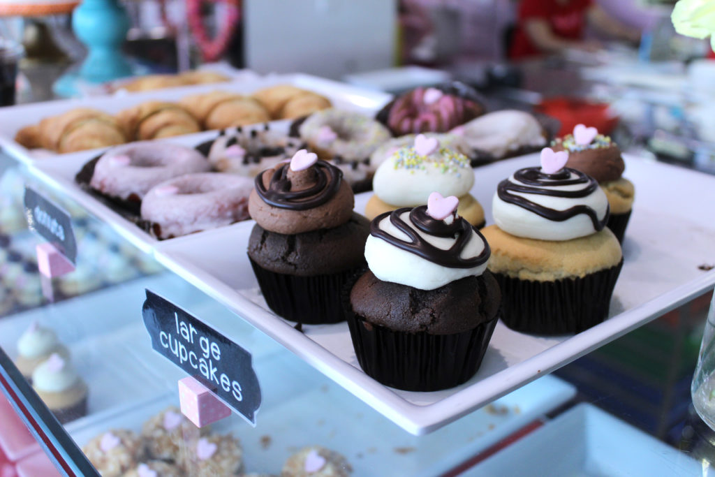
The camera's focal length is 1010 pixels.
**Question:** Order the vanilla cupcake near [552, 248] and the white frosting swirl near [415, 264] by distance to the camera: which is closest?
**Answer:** the white frosting swirl

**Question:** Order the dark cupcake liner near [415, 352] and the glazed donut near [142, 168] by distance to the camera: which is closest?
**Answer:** the dark cupcake liner

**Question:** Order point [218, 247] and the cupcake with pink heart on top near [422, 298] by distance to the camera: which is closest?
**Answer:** the cupcake with pink heart on top near [422, 298]

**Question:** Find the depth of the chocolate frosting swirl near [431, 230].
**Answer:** 473 mm

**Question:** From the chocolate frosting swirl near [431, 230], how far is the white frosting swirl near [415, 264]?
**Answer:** 18 mm

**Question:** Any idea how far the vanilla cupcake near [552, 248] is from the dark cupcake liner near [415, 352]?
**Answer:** 108 mm

